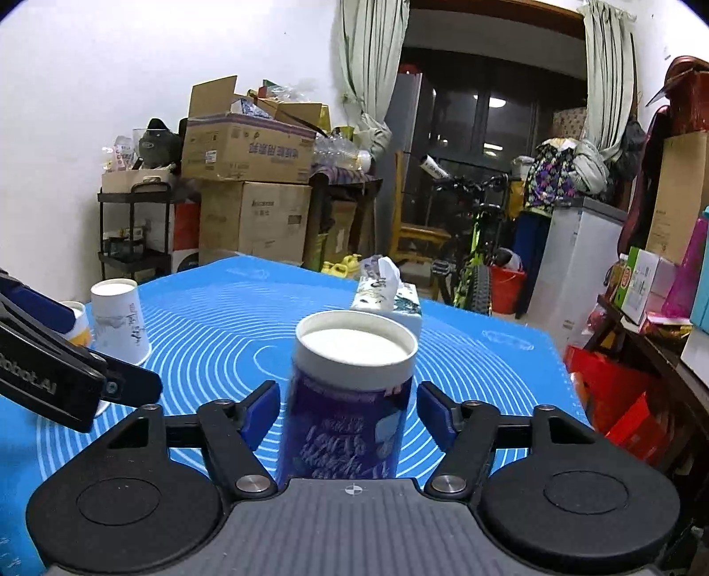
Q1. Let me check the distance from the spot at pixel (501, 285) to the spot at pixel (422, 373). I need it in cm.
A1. 189

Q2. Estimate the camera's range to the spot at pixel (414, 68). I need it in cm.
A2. 224

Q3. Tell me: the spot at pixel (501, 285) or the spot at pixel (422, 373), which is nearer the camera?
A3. spot at pixel (422, 373)

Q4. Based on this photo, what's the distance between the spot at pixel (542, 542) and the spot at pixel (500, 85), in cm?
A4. 354

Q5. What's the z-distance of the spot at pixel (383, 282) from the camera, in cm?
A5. 48

